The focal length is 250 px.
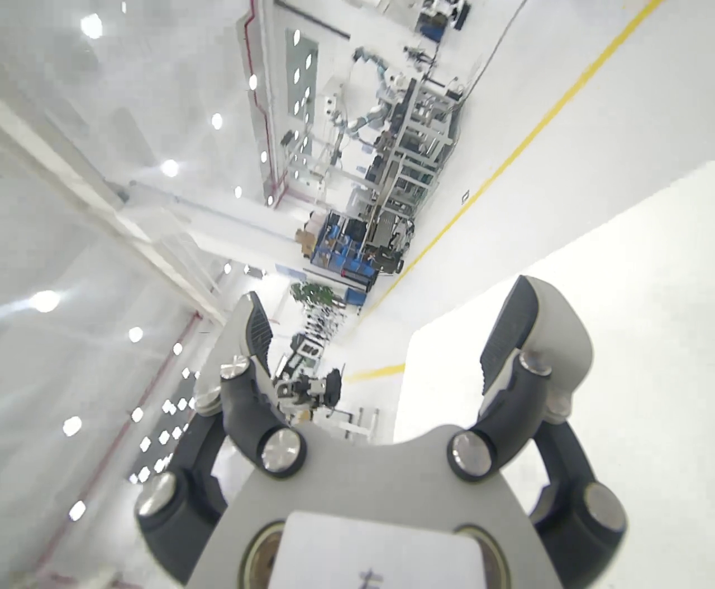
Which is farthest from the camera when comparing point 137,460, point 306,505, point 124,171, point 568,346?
point 137,460

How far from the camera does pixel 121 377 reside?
496.6cm

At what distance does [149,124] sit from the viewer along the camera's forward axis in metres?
3.74

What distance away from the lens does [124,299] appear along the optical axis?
467.3 cm

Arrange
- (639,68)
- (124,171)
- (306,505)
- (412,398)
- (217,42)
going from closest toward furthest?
(306,505)
(412,398)
(639,68)
(124,171)
(217,42)

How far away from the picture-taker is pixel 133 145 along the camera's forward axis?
12.016 ft

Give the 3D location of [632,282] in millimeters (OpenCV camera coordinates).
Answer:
(276, 8, 271)

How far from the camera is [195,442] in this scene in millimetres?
71

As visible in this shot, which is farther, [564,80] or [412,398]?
[564,80]

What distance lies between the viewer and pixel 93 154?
328.9 cm

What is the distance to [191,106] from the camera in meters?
4.25

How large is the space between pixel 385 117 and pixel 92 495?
349.96 inches

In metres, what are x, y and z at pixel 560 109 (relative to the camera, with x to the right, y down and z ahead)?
(1.211, -1.113, 1.660)

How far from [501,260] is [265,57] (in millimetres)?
6428

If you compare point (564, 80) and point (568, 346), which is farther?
point (564, 80)

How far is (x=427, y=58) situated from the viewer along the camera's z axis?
16.781ft

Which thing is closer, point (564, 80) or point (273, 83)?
point (564, 80)

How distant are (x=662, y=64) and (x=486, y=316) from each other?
5.140 feet

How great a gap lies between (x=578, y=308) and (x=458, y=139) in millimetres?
3918

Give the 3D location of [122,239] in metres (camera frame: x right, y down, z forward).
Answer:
(-4.505, -0.643, 4.361)

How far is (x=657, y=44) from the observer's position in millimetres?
1139

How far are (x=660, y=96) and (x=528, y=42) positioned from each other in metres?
2.06

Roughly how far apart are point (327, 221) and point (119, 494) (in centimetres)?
699.8
